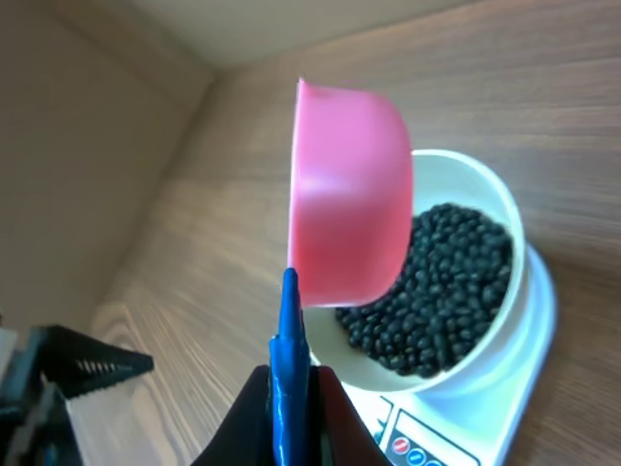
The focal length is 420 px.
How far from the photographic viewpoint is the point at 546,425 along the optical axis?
0.272 metres

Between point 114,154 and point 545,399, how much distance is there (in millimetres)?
852

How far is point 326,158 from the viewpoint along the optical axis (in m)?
0.108

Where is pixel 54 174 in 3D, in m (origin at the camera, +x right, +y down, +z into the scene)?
(-0.501, -0.116, 0.799)

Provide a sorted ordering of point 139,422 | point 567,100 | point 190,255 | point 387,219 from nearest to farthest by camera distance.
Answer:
point 387,219, point 567,100, point 139,422, point 190,255

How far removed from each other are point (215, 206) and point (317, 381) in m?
0.643

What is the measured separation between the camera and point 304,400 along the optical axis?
75 millimetres

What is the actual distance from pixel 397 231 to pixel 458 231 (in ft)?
0.677

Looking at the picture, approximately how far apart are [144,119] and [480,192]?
0.788 m

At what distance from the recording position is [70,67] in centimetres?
77.5

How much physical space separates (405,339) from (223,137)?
59.8cm

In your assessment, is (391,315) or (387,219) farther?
(391,315)

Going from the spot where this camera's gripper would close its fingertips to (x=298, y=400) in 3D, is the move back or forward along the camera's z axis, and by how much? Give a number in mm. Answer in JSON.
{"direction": "back", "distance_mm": 21}

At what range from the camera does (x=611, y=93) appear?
1.069 feet

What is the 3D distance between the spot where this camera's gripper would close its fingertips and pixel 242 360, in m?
0.428

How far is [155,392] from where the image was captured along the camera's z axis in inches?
23.75

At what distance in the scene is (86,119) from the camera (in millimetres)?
811

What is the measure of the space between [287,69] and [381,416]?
0.580 metres

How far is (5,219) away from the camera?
767mm

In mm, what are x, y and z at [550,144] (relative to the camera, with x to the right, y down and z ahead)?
(194, -72, 343)

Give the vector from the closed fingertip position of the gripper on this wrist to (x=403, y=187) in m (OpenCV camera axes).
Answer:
(0.029, -0.047, 0.021)

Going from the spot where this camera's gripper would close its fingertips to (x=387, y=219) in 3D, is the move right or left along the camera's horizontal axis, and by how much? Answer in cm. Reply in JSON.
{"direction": "right", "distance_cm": 2.4}

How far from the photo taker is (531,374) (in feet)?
0.889

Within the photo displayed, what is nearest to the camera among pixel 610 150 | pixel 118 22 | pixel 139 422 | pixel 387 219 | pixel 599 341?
pixel 387 219

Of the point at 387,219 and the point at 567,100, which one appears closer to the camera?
the point at 387,219

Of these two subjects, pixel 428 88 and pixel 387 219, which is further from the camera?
pixel 428 88

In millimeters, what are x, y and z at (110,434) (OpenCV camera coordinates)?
(-317, 319, 649)
